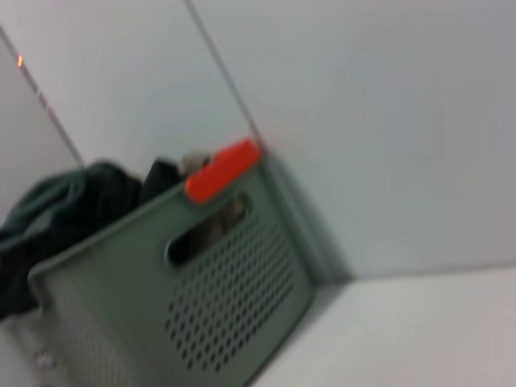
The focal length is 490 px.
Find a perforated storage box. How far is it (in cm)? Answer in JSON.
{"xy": [131, 318], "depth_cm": 42.1}
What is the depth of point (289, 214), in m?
0.556
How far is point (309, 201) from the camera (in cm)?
53.8
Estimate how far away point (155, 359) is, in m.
0.432
